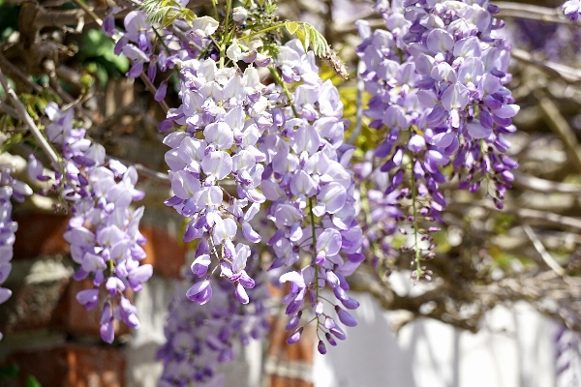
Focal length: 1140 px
Operator: Range to the cluster of purple petals at pixel (x=311, y=193)? Roughly is fine.
Robot: About 837mm.
Operator: From where this photo was taken, how far away is the spot at (x=374, y=62)? Roughly is fine.
Robot: About 931mm.
Operator: What's the distance from my viewpoint to the spot at (x=439, y=170)? Roughly is fine.
Robot: About 913mm.
Operator: Compute the depth of the spot at (x=280, y=81) in camera coordinates. Roughly is fine.
Robot: About 871mm.
Operator: Tell me how far into the scene the spot at (x=145, y=42) sits, measured from the camera. Roughly is fine.
Robot: About 878mm.
